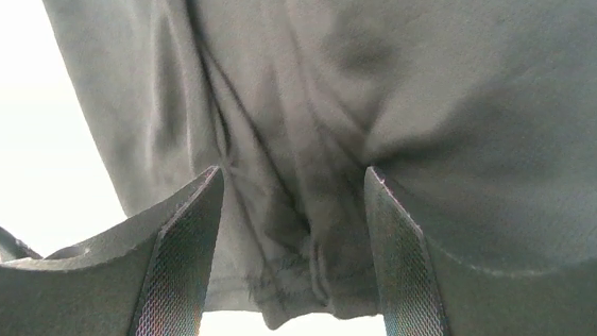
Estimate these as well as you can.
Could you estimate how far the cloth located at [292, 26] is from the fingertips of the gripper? 2.1 inches
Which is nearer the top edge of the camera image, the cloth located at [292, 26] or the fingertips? the cloth located at [292, 26]
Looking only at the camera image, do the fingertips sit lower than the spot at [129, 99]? yes
